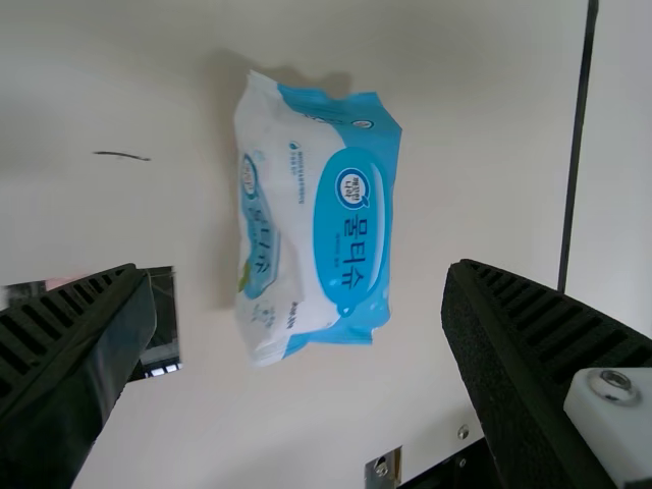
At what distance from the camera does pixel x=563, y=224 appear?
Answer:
About 39.9 centimetres
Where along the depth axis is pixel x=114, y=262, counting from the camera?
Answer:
About 18.8 centimetres
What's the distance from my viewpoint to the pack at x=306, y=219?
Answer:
About 17.2 centimetres
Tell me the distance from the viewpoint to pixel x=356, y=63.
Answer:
About 23.8 centimetres
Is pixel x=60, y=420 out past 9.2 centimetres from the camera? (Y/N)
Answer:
N
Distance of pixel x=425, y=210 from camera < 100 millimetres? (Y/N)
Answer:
N
